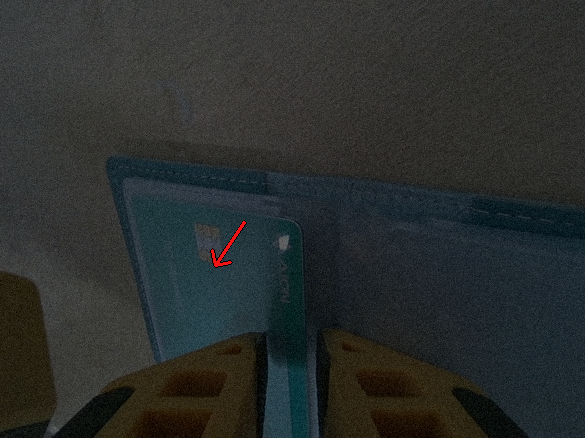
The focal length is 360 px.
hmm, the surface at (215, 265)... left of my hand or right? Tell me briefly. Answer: Relative to my fingers, the surface at (215, 265) is on my left.
